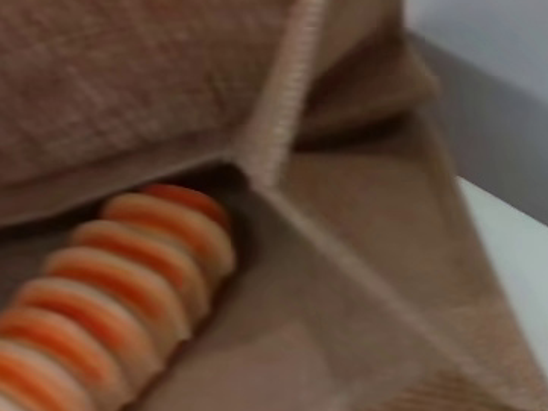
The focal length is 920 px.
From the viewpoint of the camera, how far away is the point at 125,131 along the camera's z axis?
382mm

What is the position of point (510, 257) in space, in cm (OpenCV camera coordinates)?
(9.6, 2.1, 37.1)

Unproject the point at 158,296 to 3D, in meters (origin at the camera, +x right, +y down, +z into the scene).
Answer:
(-0.041, 0.032, 0.326)

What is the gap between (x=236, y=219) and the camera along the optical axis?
0.39 meters

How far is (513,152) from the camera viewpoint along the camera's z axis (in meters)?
0.41

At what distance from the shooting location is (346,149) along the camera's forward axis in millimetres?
399

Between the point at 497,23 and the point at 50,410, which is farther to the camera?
the point at 497,23

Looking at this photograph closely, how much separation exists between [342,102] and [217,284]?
0.10 meters

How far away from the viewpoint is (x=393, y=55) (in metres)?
0.41

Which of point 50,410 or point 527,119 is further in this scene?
point 527,119

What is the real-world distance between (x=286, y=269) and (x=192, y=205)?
1.77 inches

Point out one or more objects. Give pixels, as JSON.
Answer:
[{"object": "handbag", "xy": [69, 49]}]

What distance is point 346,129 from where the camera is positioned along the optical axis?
1.328 ft

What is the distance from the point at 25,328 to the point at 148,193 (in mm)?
80

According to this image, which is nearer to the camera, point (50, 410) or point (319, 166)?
point (50, 410)

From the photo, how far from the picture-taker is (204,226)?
1.159 feet

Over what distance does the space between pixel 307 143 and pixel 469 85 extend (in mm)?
83

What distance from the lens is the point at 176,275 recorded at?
0.34 meters
